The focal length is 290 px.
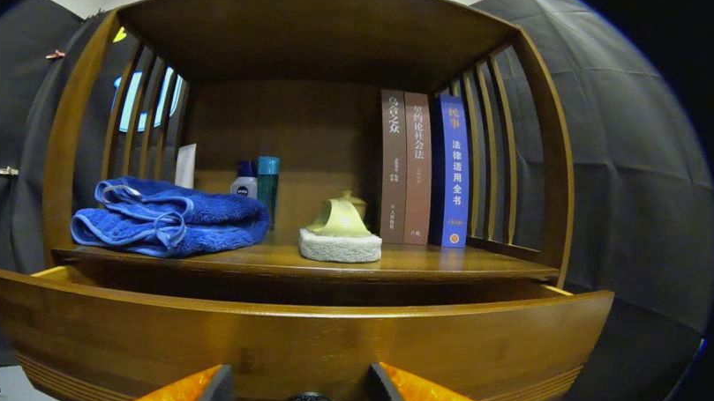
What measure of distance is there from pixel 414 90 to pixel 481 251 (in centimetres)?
42.2

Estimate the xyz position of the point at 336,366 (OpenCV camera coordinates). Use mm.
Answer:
(-7, 93, 120)

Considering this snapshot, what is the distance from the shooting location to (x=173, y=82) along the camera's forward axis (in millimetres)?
416

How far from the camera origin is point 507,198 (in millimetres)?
353

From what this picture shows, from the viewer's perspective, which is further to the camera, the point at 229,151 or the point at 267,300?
the point at 229,151

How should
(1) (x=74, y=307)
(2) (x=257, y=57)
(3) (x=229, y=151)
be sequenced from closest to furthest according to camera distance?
(1) (x=74, y=307), (2) (x=257, y=57), (3) (x=229, y=151)

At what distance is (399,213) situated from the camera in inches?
15.87

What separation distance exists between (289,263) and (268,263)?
0.62 inches

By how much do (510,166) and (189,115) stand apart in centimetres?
57.3

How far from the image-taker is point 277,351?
11.5 centimetres

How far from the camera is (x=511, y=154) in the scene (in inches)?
13.87

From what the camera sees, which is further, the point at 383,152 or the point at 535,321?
the point at 383,152

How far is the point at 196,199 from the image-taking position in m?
0.228

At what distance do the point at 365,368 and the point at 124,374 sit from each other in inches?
5.53

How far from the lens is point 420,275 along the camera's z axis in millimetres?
212

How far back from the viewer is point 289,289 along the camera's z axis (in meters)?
0.201

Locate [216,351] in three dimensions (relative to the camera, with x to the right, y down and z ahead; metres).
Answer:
(-0.066, 0.082, 0.109)
